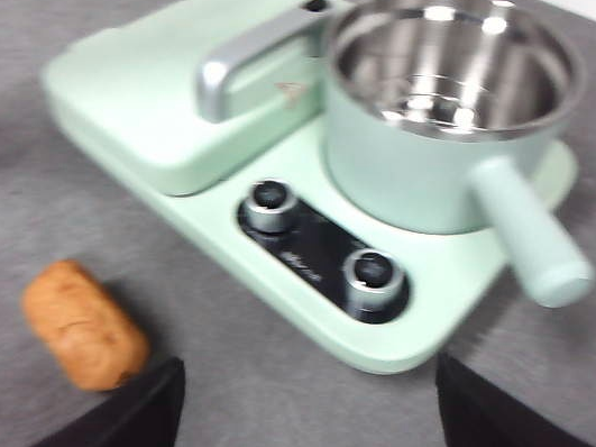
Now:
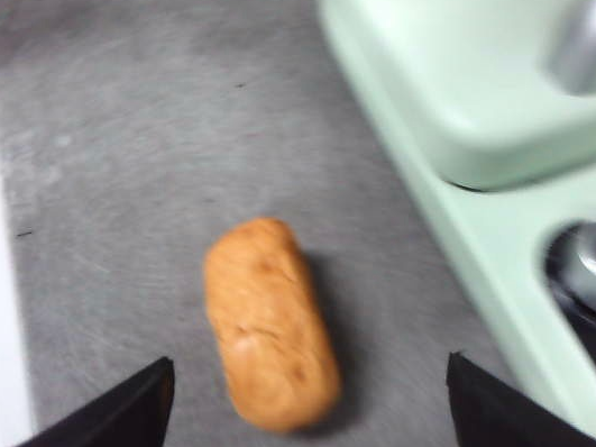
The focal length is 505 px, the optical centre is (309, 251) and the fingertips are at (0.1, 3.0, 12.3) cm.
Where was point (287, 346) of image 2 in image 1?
[95, 325]
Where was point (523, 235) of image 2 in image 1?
[224, 210]
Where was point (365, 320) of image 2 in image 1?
[159, 307]
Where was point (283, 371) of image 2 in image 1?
[97, 341]
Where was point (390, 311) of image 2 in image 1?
[175, 295]
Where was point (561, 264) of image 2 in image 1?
[245, 216]
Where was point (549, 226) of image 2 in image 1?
[237, 199]
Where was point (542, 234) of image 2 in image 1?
[233, 205]
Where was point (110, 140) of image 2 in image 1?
out of view
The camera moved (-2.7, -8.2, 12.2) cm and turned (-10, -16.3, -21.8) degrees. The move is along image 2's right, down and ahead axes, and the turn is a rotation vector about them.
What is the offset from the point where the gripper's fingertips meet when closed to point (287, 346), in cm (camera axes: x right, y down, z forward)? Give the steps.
Match in image 1: (95, 325)
Lens distortion: small
Corrected for the turn = (95, 325) rotated by (10, 16.3, 21.8) degrees = (252, 183)
Parallax in y = 183 - 346 = -163 px
Pixels from centre = 183 - 251 = -68 px
Depth = (focal length × move down - pixels from centre × move ahead) / parallax = (505 × (-8.2) - (-68) × 12.2) / (-163) = (-4141 - (-829.6)) / (-163) = -3311.4 / (-163) = 20.3 cm
Right of the camera = (x - centre x) × depth / focal length = (287 - 309) × 20.3 / 505 = -0.9 cm
Down from the camera = (y - centre y) × depth / focal length = (346 - 251) × 20.3 / 505 = 3.8 cm
Offset = (right, down, depth) - fingertips = (-0.9, 3.8, 20.3) - (0.1, 3.0, 12.3) = (-1.0, 0.8, 8.0) cm
Between the fingers? no
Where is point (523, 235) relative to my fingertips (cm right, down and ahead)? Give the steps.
Match in image 1: (224, 210)
Lens distortion: small
Corrected for the turn = (224, 210) rotated by (10, 16.3, 21.8) degrees = (404, 119)
Parallax in x = 404 - 523 = -119 px
Pixels from centre = 404 - 309 = 95 px
Depth = (focal length × move right - pixels from centre × move ahead) / parallax = (505 × (-2.7) - 95 × 12.2) / (-119) = (-1363.5 - 1159) / (-119) = -2522.5 / (-119) = 21.2 cm
Right of the camera = (x - centre x) × depth / focal length = (523 - 309) × 21.2 / 505 = 9.0 cm
Down from the camera = (y - centre y) × depth / focal length = (235 - 251) × 21.2 / 505 = -0.7 cm
Offset = (right, down, depth) - fingertips = (9.0, -0.7, 21.2) - (0.1, 3.0, 12.3) = (8.9, -3.7, 8.9) cm
Between the fingers? no
